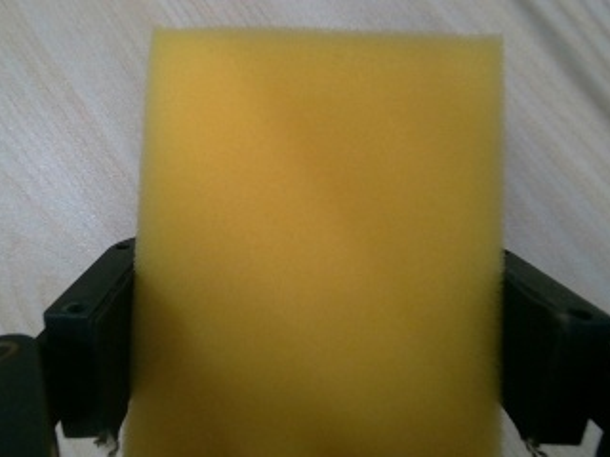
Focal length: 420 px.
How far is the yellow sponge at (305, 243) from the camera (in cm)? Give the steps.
Real size ≈ 6.8 cm
Opposite edges: (138, 242), (500, 246)
Apparent size = √((500 − 138)² + (246 − 242)²) = 362 px
Depth = focal length × real size / apparent size = 420 × 6.8 / 362 = 7.9 cm
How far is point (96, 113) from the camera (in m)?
0.11
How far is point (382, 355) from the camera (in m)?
0.07
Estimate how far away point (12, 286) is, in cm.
11.2
